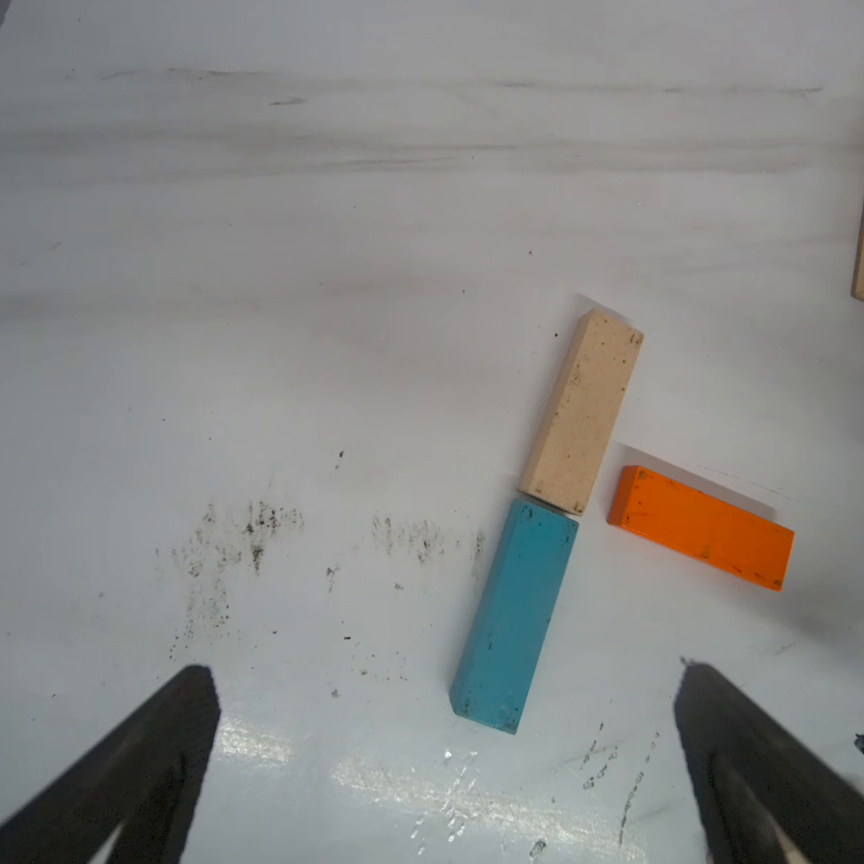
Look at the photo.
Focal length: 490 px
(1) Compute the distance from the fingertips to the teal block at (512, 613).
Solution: The teal block at (512, 613) lies roughly 0.122 m from the fingertips.
